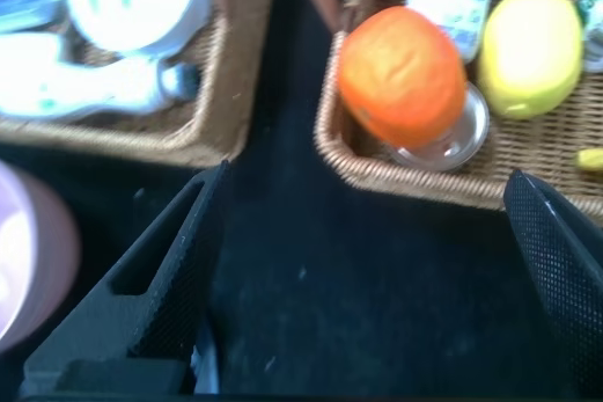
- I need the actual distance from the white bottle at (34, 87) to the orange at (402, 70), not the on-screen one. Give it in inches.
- 11.9 in
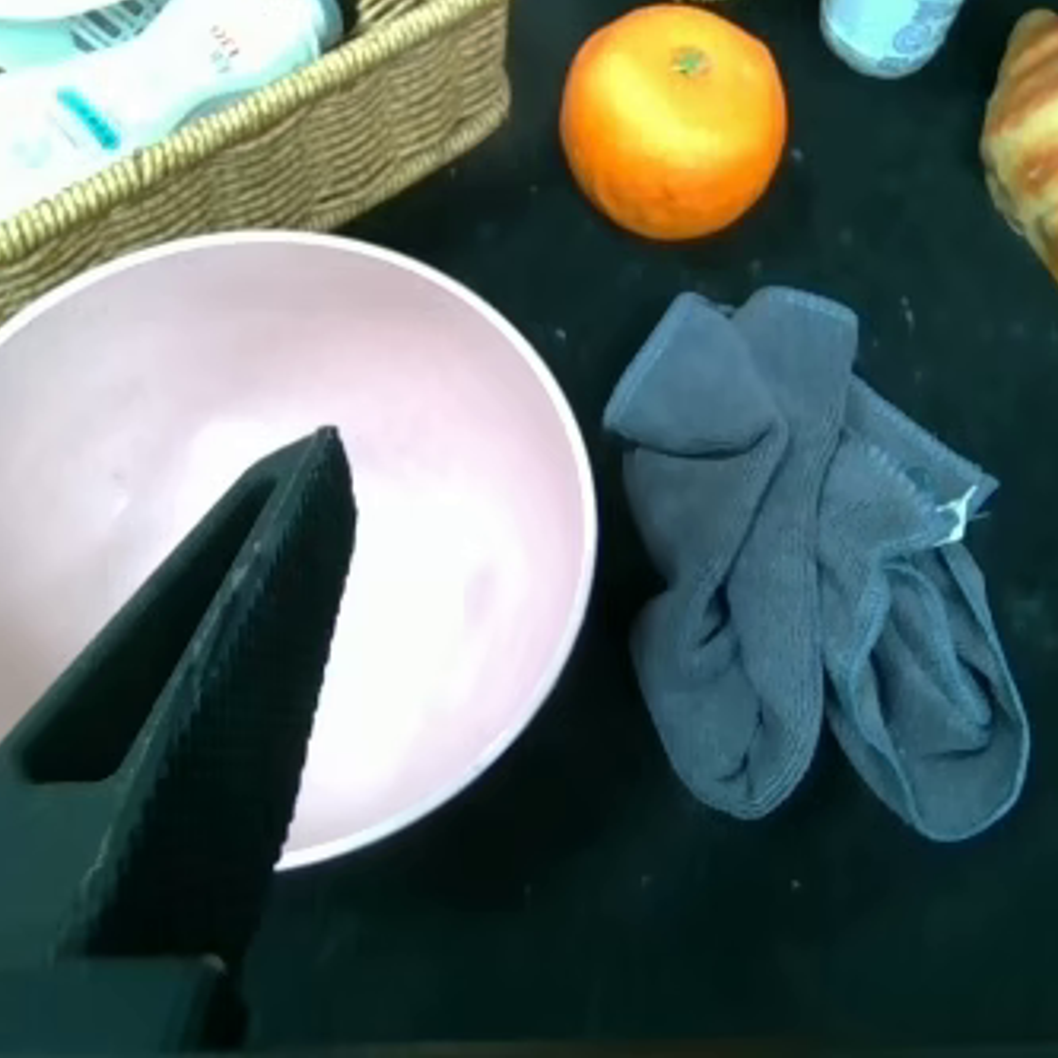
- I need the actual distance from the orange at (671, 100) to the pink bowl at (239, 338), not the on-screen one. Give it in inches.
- 5.8 in
